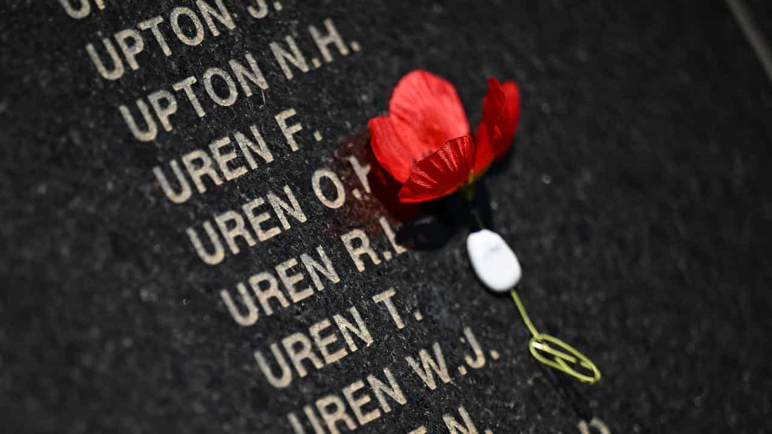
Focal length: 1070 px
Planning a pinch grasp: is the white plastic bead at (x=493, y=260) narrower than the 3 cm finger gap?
Yes
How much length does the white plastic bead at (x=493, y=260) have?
Around 2.0 cm
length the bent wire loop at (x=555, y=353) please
Around 3.7 cm
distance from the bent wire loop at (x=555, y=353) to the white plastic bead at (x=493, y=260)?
Around 3.3 cm
